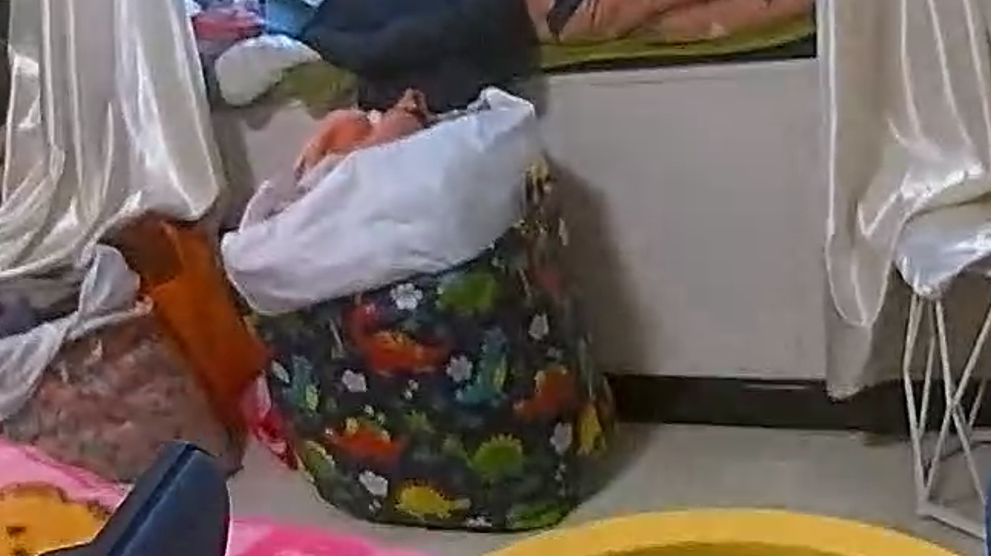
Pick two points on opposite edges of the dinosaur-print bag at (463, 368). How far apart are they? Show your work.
True size ≈ 49.2 cm
Endpoints: (283, 419), (586, 334)
Size in pixels = √((586 − 283)² + (419 − 334)²) = 315 px
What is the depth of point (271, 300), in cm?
125.6
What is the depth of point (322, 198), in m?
1.24
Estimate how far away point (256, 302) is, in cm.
126.4
